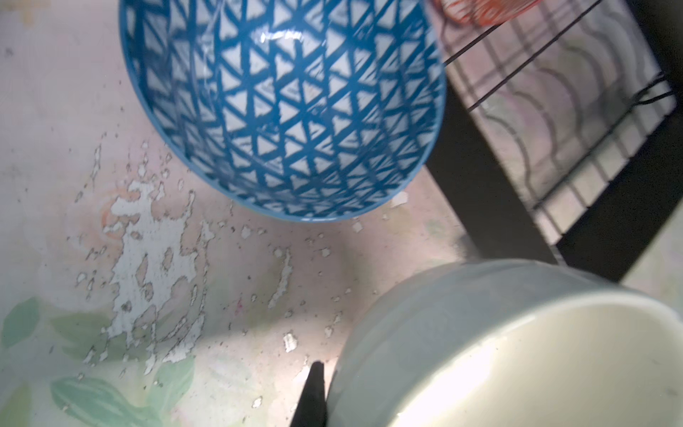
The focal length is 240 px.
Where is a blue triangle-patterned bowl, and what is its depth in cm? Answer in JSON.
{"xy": [292, 95], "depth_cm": 13.4}
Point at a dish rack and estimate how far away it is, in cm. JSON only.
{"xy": [553, 165], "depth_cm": 21.7}
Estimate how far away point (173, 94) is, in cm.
8.8
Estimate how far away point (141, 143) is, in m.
0.156
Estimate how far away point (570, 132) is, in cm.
22.3
